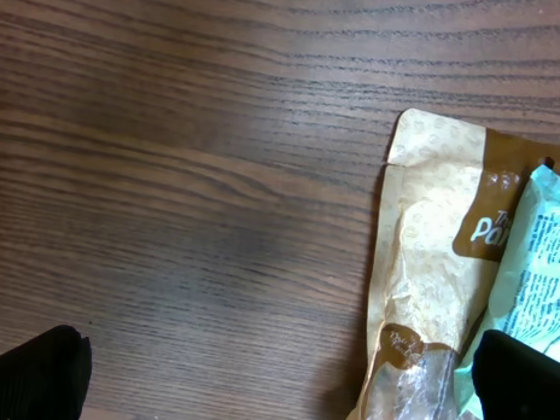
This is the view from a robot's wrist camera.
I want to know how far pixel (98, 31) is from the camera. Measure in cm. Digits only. 16.8
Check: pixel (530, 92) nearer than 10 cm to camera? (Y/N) N
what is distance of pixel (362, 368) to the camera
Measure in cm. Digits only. 22.8
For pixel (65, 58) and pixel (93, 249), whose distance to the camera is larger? pixel (93, 249)
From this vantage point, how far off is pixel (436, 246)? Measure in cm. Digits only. 19.2
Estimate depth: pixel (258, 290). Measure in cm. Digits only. 20.9
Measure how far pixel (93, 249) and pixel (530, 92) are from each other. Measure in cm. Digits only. 22.7
